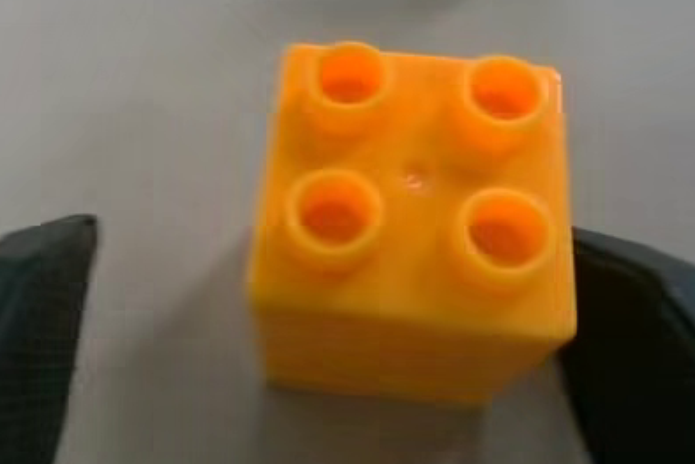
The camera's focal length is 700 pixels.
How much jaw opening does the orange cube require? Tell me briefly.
About 1.3 inches across.

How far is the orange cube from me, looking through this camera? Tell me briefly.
Close to 2.9 inches.

